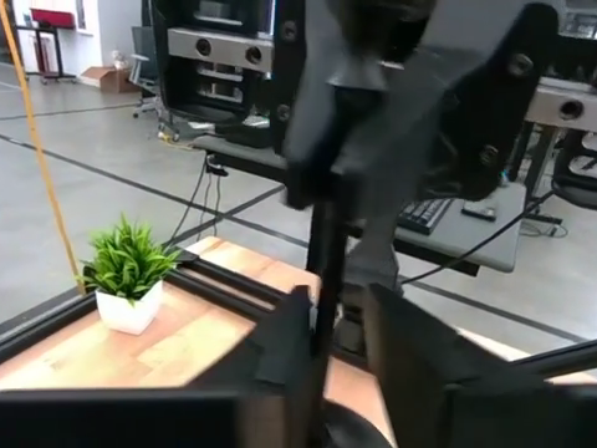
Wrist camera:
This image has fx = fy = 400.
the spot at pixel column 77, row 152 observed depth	3.54 m.
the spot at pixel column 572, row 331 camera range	1.90 m.
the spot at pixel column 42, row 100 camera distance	4.79 m.
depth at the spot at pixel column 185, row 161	3.65 m.
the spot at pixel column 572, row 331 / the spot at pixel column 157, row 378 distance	2.06 m.
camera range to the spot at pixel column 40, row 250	2.19 m.
